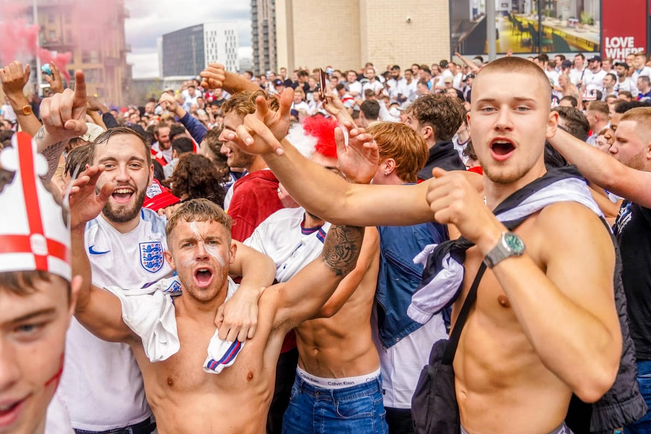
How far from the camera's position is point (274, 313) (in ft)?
10.9

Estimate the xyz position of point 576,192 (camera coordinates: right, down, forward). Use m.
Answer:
(0.83, -0.08, 2.43)

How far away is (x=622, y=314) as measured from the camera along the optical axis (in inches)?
95.8

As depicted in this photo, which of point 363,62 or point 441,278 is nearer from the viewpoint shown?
point 441,278

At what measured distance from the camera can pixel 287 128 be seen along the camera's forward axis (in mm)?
2615

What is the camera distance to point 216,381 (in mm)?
3210

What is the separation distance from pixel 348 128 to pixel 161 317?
51.9 inches

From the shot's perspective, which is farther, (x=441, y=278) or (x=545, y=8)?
(x=545, y=8)

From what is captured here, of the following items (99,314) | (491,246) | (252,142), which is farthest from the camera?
(99,314)

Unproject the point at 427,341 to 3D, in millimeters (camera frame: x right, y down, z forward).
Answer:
(573, 703, 4121)

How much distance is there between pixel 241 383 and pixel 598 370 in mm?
1677

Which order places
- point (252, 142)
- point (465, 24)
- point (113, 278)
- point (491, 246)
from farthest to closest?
point (465, 24)
point (113, 278)
point (252, 142)
point (491, 246)

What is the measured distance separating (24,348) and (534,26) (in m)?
28.1

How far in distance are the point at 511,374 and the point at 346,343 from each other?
1.42m

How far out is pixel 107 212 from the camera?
382cm

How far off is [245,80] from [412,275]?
66.6 inches

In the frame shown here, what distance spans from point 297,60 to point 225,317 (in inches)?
1039

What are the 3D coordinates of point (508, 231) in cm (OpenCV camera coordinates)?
(52, 4, 210)

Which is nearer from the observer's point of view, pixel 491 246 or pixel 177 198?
pixel 491 246

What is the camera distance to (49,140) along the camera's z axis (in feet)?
11.9

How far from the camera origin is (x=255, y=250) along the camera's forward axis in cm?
377

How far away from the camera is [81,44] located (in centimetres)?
1980

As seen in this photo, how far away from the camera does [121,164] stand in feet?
12.6
